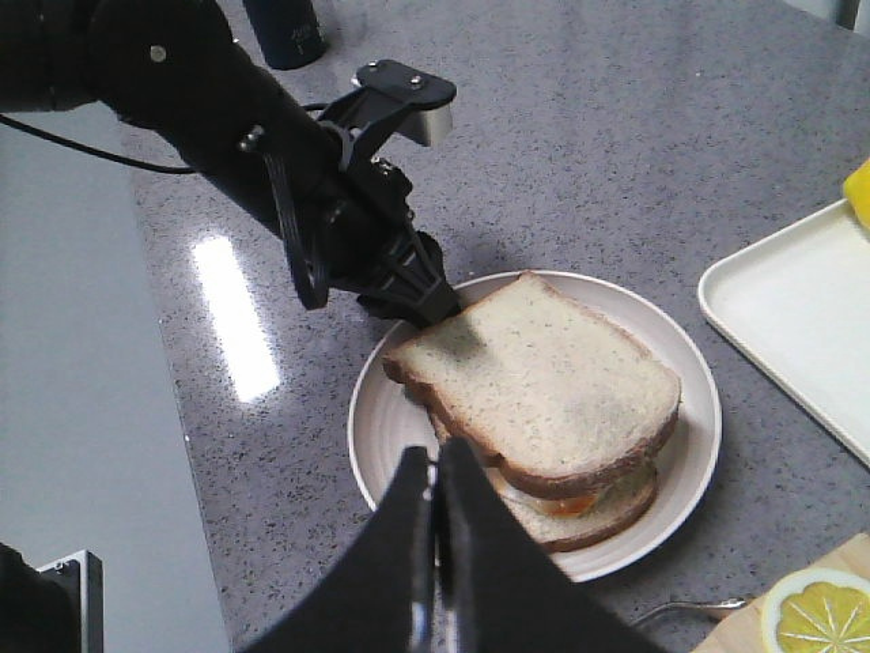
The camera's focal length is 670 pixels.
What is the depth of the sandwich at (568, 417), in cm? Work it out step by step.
Actual size: about 14.3 cm
Opposite edges: (465, 309), (650, 503)
Size in the image = sqrt((650 - 465)^2 + (503 - 309)^2) = 268 px
Depth = focal length * actual size / size in the image = 670 * 14.3 / 268 = 35.8 cm
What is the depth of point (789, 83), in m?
0.56
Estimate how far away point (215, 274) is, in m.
0.53
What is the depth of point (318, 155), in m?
0.31
